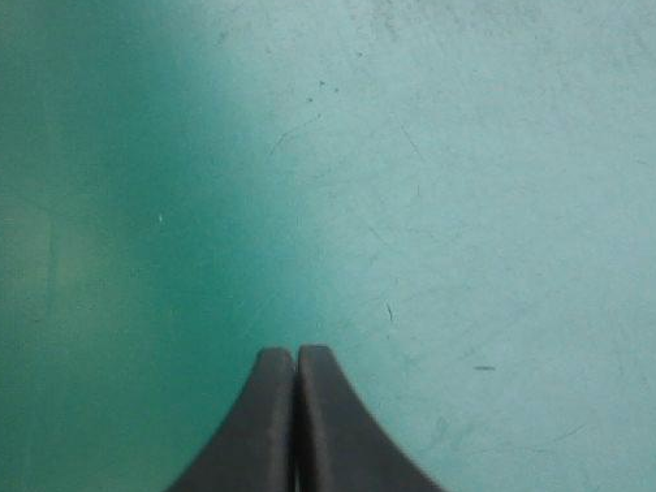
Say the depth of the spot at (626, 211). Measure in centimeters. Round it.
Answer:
About 33 cm
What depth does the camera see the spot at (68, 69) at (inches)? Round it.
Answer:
About 16 in
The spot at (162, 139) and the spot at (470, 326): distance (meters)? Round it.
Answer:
About 0.21 m
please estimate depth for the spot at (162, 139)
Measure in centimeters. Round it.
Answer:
About 38 cm
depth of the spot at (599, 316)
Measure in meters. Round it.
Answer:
About 0.31 m
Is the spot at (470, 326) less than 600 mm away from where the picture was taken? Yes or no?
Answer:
Yes
